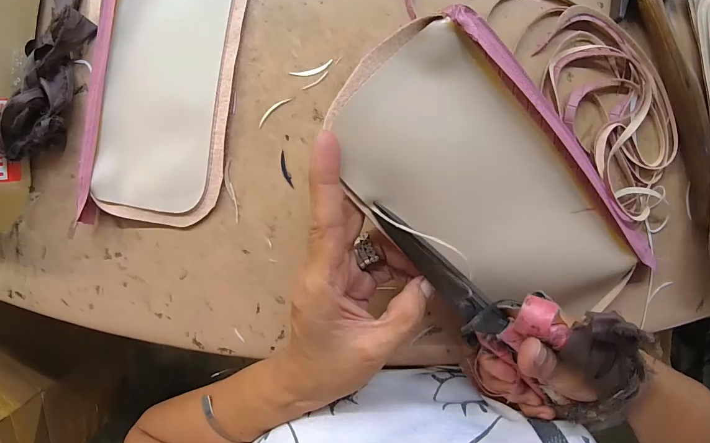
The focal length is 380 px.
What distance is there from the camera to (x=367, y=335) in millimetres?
175

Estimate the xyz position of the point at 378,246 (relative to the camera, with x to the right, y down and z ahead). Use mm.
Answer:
(13, 13, 201)

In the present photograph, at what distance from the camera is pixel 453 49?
175 millimetres

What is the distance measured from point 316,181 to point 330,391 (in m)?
0.108

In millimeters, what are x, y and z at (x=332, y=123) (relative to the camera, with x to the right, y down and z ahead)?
(-10, -44, 168)

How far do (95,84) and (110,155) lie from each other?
0.183 ft

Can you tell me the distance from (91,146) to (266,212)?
14.6 cm

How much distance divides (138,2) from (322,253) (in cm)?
22.6

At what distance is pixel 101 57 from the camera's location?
21.6 cm

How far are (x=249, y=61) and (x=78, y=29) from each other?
15.7cm

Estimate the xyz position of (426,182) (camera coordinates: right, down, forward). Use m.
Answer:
(0.035, -0.018, 0.183)

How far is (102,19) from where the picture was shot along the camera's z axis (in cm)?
20.9

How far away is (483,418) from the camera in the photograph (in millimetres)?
203

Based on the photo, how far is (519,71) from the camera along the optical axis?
7.16 inches

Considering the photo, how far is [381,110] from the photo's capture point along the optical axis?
0.175 meters

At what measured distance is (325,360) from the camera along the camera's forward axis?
6.93 inches

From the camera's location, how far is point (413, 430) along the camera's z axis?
19.6 centimetres

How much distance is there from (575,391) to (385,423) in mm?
108
